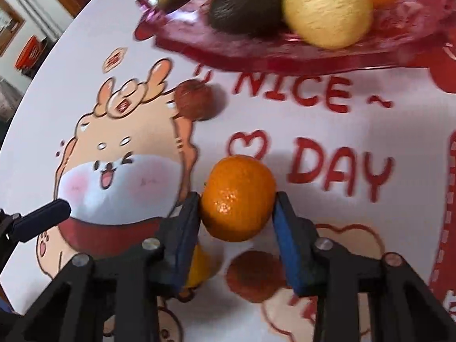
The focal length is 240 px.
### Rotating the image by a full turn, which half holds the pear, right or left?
right

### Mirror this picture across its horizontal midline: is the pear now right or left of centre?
right

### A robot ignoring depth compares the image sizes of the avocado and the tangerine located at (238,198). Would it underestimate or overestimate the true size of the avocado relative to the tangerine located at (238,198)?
underestimate

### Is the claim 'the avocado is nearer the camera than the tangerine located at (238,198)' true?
no

